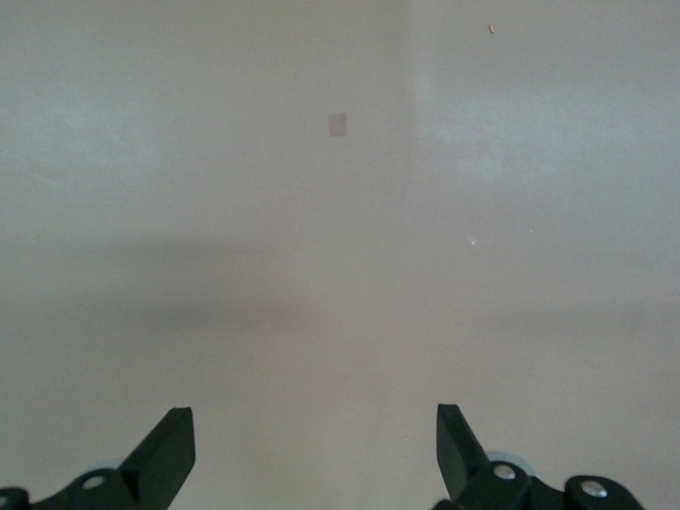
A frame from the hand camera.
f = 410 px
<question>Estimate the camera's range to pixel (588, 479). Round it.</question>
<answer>About 10 cm</answer>
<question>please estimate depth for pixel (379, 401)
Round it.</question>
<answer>About 62 cm</answer>
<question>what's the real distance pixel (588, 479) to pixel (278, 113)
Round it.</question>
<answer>About 52 cm</answer>
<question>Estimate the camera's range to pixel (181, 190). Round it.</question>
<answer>About 55 cm</answer>
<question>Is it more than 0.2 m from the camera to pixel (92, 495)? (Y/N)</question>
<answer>N</answer>
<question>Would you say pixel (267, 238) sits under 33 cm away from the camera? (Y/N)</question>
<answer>N</answer>
